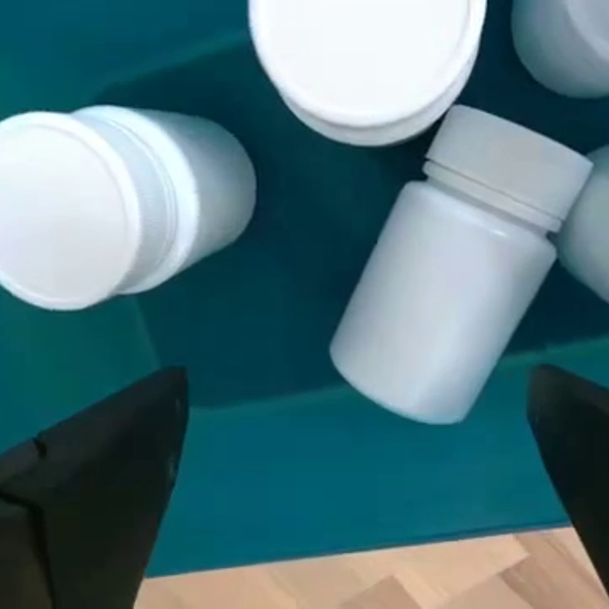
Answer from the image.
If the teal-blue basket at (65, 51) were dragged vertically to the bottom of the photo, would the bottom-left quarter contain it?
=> Yes
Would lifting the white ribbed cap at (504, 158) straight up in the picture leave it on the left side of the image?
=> No
